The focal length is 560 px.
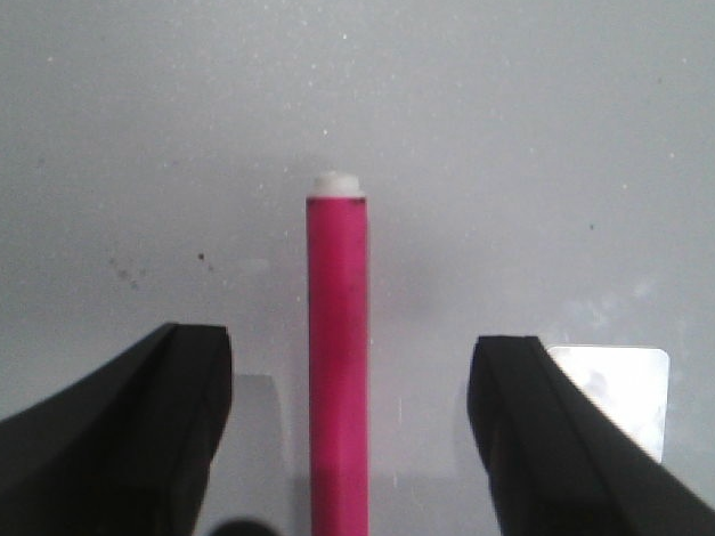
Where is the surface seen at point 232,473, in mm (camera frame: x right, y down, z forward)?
(-35, 57, 161)

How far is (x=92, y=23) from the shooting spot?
0.488 ft

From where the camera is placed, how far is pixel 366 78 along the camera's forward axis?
0.489ft

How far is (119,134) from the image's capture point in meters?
0.152

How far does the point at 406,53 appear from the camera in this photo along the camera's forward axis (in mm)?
148

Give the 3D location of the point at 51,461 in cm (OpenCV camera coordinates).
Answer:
(-3.7, 2.3, 6.9)

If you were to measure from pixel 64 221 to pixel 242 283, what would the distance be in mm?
51

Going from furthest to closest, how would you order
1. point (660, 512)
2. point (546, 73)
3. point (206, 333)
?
point (546, 73) → point (206, 333) → point (660, 512)

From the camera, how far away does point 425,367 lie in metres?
0.157

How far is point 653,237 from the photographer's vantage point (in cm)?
15.2

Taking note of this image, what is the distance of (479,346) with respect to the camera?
0.360 feet

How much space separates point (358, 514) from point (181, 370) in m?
0.076

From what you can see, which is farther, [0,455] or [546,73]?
[546,73]

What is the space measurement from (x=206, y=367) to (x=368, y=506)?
0.277ft

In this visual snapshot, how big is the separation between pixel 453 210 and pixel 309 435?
2.90 inches

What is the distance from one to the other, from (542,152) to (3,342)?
0.516ft

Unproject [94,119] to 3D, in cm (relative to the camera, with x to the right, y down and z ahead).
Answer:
(-7.2, -4.0, 15.1)

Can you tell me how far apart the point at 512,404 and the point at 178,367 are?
0.056 m

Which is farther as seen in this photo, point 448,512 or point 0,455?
point 448,512

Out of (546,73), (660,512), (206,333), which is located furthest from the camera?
(546,73)

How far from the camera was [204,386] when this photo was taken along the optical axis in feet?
0.305

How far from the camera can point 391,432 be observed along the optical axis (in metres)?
0.159
